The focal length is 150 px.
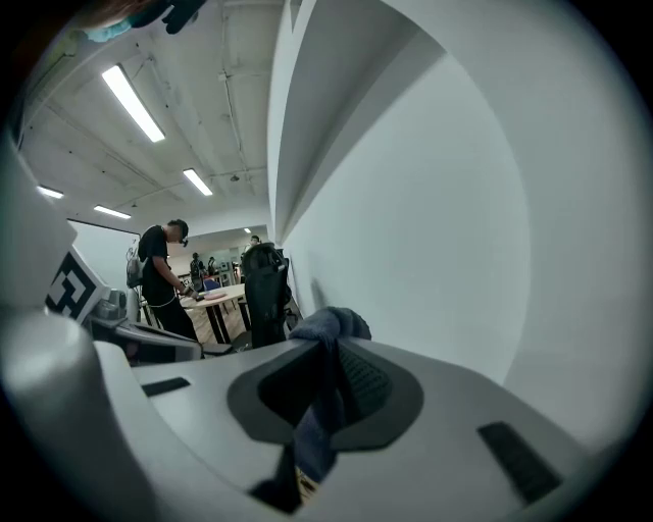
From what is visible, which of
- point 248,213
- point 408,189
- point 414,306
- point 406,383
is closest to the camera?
point 406,383

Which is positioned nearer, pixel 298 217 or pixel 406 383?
pixel 406 383

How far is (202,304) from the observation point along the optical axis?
1246mm

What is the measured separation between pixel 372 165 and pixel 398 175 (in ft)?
0.27

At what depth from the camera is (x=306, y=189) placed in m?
0.81

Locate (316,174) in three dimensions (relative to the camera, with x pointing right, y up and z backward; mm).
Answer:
(-53, 373, -623)

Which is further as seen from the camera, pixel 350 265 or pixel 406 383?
pixel 350 265

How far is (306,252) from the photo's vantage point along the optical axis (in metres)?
1.13

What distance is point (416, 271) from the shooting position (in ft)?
0.82

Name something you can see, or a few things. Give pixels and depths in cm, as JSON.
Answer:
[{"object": "cloth", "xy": [333, 324], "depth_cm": 10.6}]

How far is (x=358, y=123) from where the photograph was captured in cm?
29.2

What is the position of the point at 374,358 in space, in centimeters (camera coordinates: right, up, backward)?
(2.4, -5.1, -7.1)

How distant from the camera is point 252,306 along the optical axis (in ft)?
2.24

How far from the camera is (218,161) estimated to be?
7.719 feet

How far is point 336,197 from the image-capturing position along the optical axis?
496 mm

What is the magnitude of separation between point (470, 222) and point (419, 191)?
0.09m

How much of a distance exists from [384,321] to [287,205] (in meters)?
1.14

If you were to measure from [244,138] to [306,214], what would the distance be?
221.3cm
